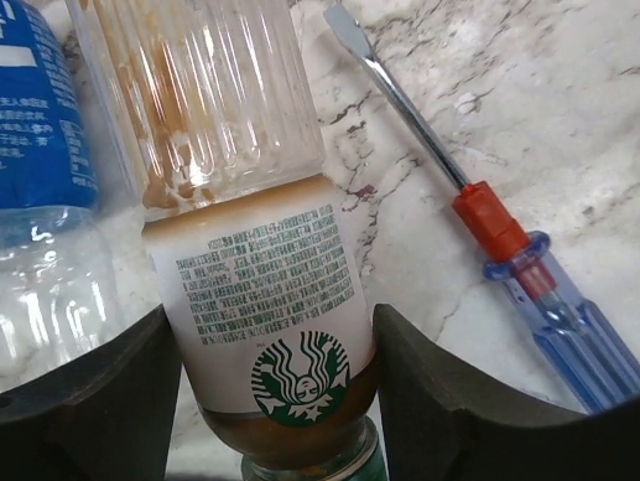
(1) distance camera the spot at [235, 151]
Measure in centimetres. Answer in JSON.
Solution: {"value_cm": 11.0}
(2) Of the two, the spot at [536, 223] and the spot at [164, 195], which one is farther back? Answer in JSON.
Solution: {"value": "spot at [536, 223]"}
(3) From the camera, how far is the spot at [265, 233] (centimetres)? Answer in JSON.
Solution: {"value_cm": 10.7}
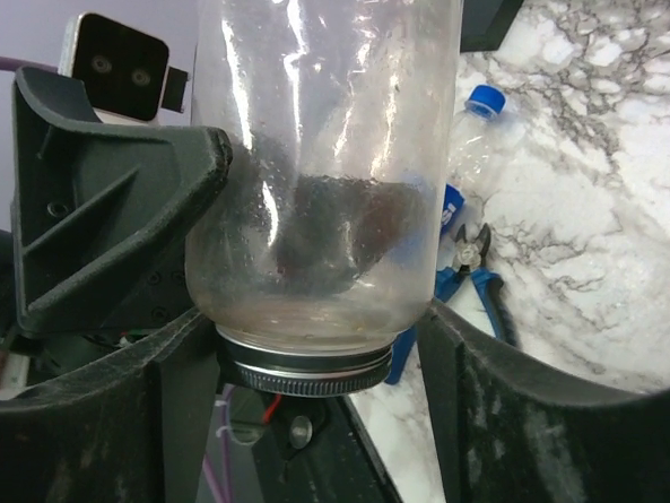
(4) distance camera the spot at [33, 148]
Measure in centimetres. Answer in JSON.
Solution: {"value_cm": 14.8}
(5) Of the two, the spot at [279, 436] and the spot at [390, 90], which one is farther back? Answer in JSON.
Solution: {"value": "spot at [279, 436]"}
(6) From the camera, how far is the spot at [402, 170] (centimetres)? Answer in JSON.
Solution: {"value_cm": 10.3}
